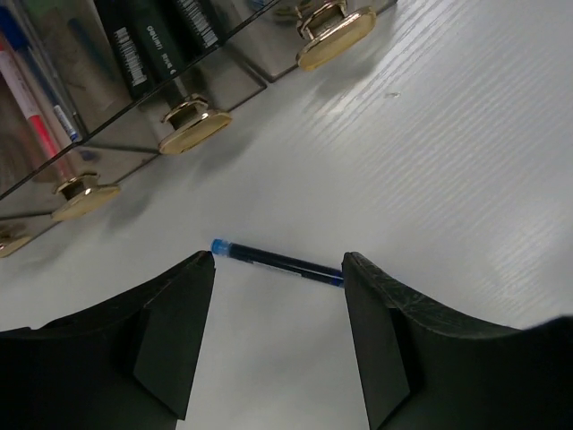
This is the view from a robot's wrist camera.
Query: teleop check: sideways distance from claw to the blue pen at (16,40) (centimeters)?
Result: It comes to 17.2 cm left.
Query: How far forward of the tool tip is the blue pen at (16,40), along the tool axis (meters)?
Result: Approximately 0.153 m.
